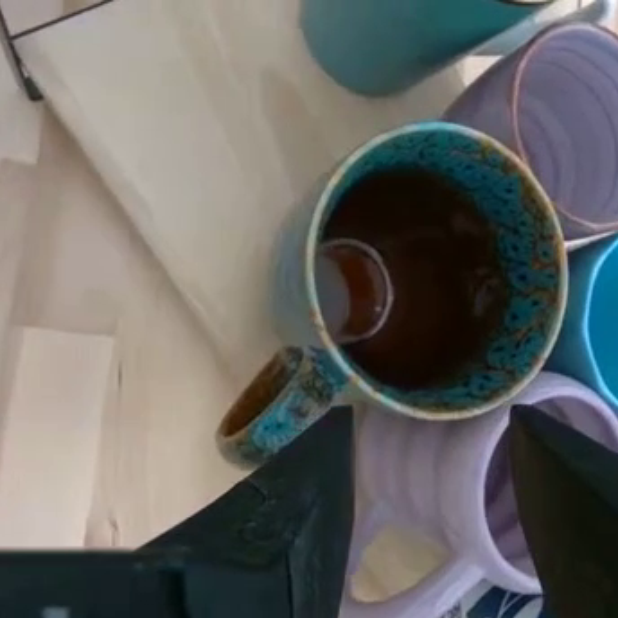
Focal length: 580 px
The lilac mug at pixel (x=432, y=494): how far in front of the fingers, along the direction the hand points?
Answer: 9.3 centimetres along the approach axis.
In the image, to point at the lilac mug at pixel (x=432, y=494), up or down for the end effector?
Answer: Nudge it down.
